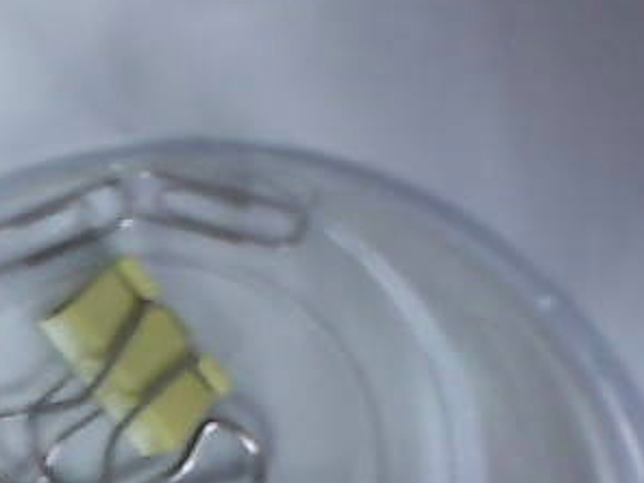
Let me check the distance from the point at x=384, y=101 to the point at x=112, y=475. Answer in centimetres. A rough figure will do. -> 7 cm
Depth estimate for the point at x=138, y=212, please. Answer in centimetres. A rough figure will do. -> 15 cm
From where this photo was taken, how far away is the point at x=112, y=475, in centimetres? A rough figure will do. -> 15 cm
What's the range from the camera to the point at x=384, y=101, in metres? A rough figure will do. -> 0.16 m
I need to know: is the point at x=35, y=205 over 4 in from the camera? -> yes
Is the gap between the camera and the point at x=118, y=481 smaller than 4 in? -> no
